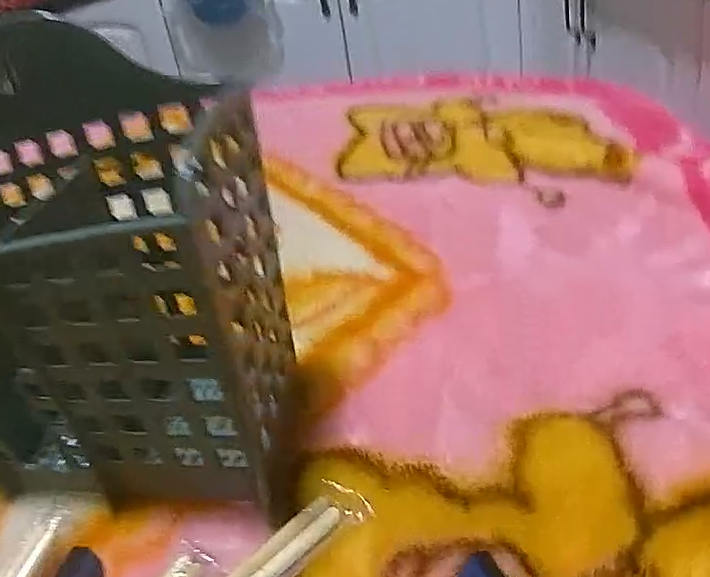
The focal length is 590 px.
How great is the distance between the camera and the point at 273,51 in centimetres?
132.2

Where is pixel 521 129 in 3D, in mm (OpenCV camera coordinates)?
(130, -127, 433)

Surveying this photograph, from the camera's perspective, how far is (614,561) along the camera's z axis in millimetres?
153

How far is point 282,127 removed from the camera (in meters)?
0.482

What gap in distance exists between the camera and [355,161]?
0.402 m

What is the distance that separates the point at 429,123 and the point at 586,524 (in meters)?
0.349

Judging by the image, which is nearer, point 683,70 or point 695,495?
point 695,495

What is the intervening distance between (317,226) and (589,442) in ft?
0.648

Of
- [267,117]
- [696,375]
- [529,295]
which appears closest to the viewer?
[696,375]

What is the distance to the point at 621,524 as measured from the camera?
0.162 meters

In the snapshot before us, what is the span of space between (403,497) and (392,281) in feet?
0.399

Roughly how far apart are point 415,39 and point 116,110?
4.104 ft

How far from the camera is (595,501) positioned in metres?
0.169

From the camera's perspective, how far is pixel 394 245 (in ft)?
1.003

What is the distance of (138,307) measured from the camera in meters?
0.137

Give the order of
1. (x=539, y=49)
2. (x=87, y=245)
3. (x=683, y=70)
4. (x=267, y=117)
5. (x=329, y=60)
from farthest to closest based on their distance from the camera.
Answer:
(x=329, y=60) > (x=539, y=49) > (x=683, y=70) > (x=267, y=117) > (x=87, y=245)

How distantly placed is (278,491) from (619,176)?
0.304 meters

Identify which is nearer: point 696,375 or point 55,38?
point 55,38

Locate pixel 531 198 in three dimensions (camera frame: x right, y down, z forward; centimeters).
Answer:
(10.5, -5.7, 33.8)

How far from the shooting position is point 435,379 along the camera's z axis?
0.729 ft

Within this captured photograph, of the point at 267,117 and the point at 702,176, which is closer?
the point at 702,176

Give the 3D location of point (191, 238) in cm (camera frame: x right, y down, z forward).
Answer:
(-3.5, -1.2, 12.3)

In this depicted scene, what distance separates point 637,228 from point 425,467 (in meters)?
0.206
